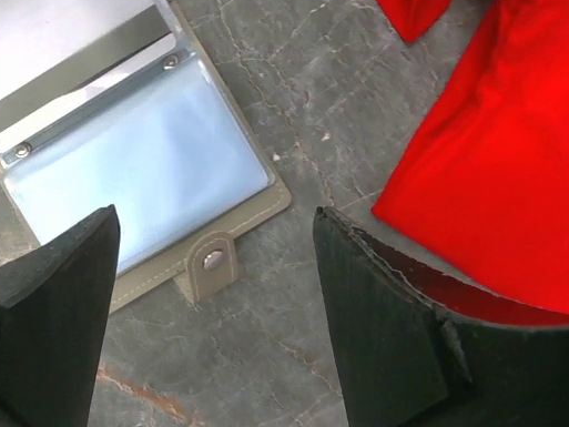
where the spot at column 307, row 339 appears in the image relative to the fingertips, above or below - below
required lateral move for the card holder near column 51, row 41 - left
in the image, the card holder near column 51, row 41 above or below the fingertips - above
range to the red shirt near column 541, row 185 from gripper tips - 0.158 metres
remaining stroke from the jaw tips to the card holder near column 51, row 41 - 0.072 metres
